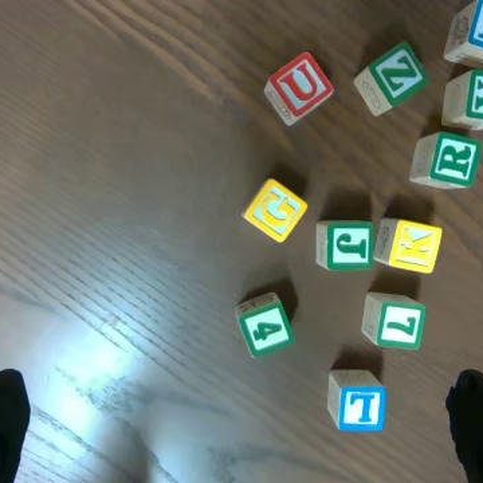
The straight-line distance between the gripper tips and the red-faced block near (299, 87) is 22 cm.
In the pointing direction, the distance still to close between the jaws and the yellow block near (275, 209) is 18 cm.
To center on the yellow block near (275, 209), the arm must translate right.
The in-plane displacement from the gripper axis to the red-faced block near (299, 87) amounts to 4 cm to the right and 4 cm up.
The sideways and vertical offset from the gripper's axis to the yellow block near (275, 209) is 3 cm to the right and 3 cm down.
